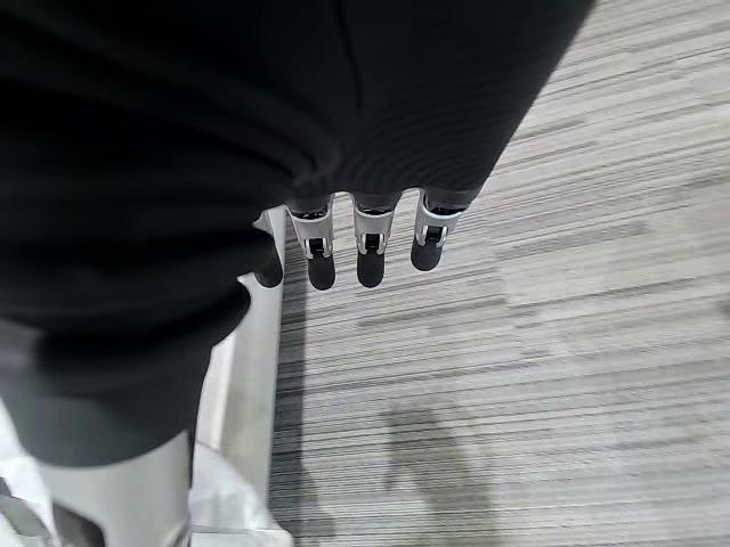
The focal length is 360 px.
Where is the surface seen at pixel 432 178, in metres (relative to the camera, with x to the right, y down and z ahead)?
(0.020, -0.027, 0.085)

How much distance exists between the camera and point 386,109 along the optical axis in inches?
2.38

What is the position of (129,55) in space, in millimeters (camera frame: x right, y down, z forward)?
(-25, -27, 41)

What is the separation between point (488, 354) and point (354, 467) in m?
0.30

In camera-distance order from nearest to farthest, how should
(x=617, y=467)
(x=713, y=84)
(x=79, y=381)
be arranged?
1. (x=79, y=381)
2. (x=617, y=467)
3. (x=713, y=84)

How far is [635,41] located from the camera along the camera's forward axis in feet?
2.31

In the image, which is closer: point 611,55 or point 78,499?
point 78,499

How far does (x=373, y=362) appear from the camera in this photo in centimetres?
67.1

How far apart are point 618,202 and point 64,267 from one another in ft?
2.54

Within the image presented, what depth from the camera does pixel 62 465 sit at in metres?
0.06

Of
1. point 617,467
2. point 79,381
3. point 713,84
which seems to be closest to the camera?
point 79,381

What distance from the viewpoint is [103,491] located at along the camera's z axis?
67 millimetres

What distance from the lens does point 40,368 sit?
0.05 metres

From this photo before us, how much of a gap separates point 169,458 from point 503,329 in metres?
0.62

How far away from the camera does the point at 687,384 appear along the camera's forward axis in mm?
505

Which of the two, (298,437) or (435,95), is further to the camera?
(298,437)

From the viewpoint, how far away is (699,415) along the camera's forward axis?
489 mm

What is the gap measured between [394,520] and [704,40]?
1.04 meters

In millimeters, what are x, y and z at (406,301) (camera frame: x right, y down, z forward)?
(112, 20, 685)

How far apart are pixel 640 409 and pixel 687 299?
0.19 metres

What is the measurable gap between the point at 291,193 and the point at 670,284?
70.1 centimetres

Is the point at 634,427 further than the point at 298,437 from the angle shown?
No

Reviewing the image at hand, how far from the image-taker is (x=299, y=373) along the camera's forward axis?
28.29 inches
